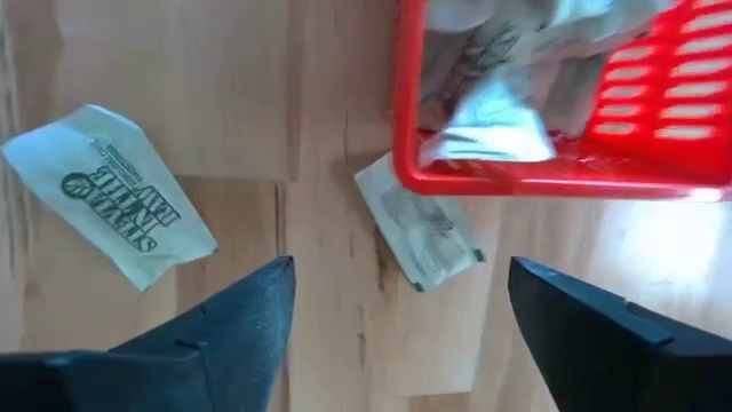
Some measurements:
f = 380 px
Figure out the length of the white packet located at (85,160).
Lengthwise, the white packet located at (85,160) comes in at around 2.3 inches.
